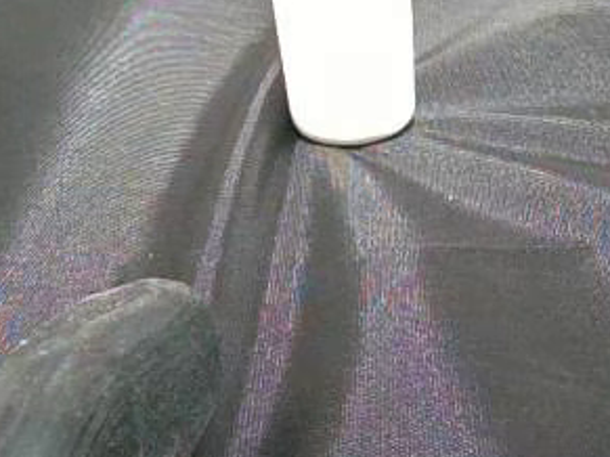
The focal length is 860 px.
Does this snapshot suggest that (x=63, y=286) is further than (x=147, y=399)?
Yes

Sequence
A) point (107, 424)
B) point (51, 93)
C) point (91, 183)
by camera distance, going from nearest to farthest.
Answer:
point (107, 424) → point (91, 183) → point (51, 93)

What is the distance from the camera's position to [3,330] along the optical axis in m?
0.124

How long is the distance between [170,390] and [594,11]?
0.496 ft

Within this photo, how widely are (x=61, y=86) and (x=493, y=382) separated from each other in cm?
11.5

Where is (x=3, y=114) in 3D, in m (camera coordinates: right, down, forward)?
(-0.057, -0.022, 0.172)

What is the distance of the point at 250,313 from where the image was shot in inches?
4.97

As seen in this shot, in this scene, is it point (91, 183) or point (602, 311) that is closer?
point (602, 311)

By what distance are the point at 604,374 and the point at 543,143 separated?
0.208ft

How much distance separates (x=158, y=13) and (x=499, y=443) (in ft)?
0.477

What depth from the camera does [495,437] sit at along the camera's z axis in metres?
0.102

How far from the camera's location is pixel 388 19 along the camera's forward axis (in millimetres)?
154

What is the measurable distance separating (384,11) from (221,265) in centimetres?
5.5

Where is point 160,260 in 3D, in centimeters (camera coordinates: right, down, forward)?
(-2.2, 0.5, 13.5)

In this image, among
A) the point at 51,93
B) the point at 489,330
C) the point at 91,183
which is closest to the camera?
the point at 489,330

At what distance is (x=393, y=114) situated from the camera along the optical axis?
0.166 m

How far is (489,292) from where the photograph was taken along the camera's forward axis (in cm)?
12.5

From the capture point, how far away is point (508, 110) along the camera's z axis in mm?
172

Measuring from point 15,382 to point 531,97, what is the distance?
0.132 m

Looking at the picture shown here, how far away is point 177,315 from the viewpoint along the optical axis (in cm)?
9.0

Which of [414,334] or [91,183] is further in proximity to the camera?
[91,183]

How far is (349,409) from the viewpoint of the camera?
108 mm

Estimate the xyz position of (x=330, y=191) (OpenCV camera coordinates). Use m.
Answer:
(0.005, -0.006, 0.153)
